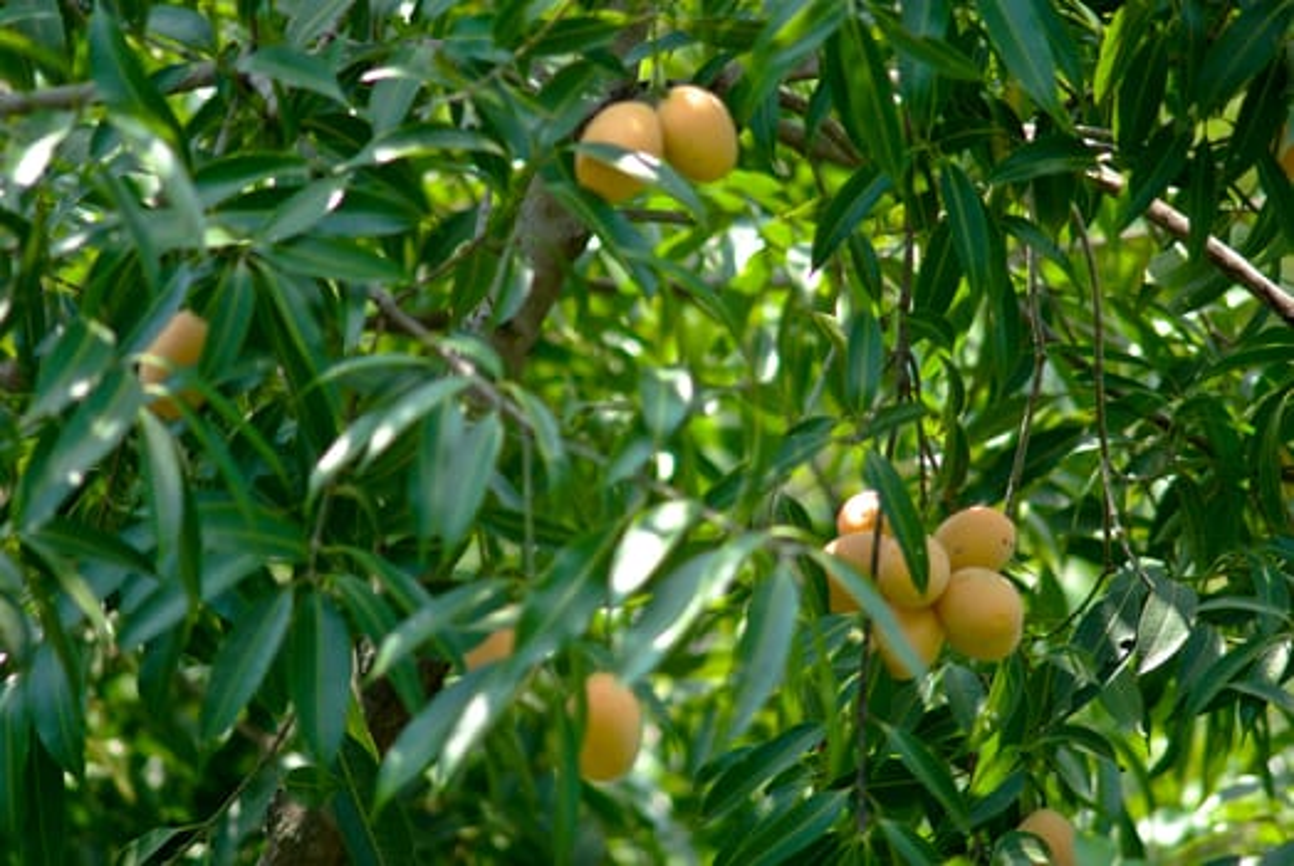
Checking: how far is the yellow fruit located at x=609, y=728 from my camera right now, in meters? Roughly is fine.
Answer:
1.65 meters
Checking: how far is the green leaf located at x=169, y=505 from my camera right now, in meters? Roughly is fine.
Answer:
1.50 meters
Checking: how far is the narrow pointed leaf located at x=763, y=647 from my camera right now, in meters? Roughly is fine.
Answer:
1.46 meters
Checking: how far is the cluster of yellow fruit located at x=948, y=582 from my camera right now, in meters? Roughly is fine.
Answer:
1.88 meters
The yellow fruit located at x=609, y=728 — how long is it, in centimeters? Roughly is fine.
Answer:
5 centimeters
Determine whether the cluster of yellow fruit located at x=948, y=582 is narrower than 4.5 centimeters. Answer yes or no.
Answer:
no
